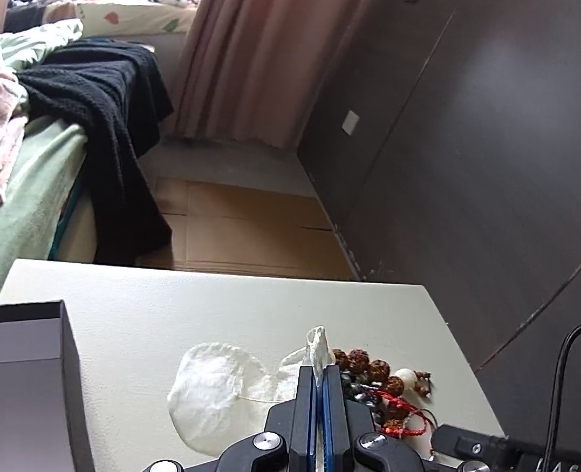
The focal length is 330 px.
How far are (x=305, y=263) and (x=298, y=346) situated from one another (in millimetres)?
812

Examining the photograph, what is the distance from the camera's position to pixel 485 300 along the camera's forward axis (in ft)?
2.036

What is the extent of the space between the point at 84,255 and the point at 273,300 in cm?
49.8

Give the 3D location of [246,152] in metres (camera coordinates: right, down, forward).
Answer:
(-0.217, -0.415, 1.596)

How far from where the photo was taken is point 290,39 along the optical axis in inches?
50.87

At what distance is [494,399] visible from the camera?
1.761 ft

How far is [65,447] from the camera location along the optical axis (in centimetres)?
13.0

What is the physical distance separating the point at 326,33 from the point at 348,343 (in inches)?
56.16

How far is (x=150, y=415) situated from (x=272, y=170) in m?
1.417

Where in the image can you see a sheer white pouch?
(212,400)

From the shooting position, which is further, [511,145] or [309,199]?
[309,199]

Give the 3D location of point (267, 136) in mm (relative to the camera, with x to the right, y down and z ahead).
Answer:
(-119, -495, 1598)

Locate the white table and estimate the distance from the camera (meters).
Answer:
(206, 303), 0.260 meters

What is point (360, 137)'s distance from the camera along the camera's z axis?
119.2cm

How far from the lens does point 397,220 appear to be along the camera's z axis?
0.944 meters

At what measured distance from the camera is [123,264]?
0.794 meters

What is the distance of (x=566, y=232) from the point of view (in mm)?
462

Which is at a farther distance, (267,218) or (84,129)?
(267,218)

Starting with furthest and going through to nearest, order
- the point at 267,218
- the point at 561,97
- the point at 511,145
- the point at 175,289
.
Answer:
the point at 267,218, the point at 511,145, the point at 561,97, the point at 175,289
